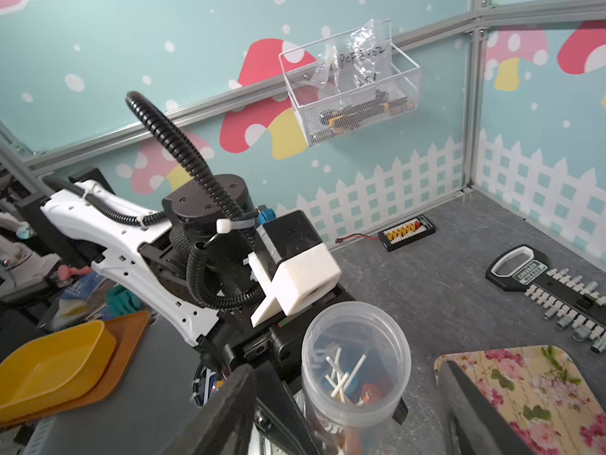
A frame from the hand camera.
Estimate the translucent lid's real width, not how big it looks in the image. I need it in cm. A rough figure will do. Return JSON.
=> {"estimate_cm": 5}
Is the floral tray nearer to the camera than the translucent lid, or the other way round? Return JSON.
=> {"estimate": "translucent lid"}
